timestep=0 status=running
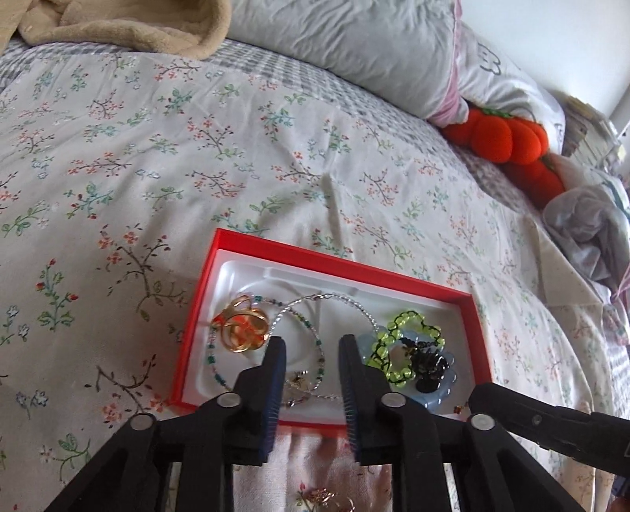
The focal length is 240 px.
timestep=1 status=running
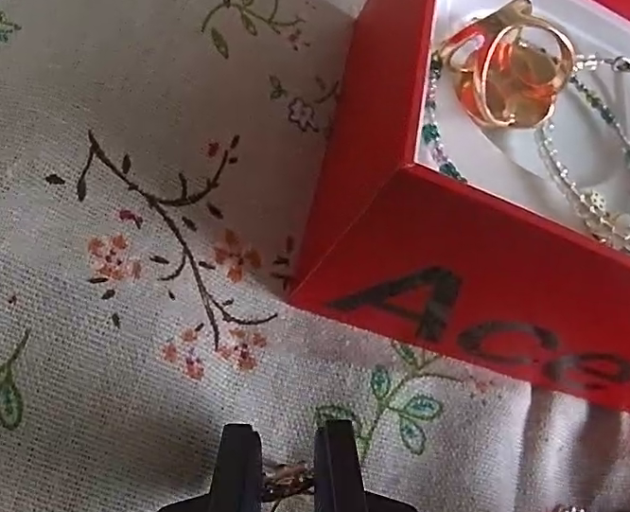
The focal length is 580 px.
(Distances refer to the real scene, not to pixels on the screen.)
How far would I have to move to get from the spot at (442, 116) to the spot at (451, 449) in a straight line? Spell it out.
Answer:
Sixty-eight millimetres
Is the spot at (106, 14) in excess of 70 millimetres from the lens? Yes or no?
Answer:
Yes
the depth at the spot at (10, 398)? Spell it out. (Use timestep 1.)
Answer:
One hundred six millimetres
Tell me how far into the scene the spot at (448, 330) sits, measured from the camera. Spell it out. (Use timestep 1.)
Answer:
One hundred thirty-seven millimetres
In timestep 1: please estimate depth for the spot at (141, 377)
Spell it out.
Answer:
One hundred seventeen millimetres
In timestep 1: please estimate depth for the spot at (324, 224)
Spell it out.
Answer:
One hundred thirty-one millimetres
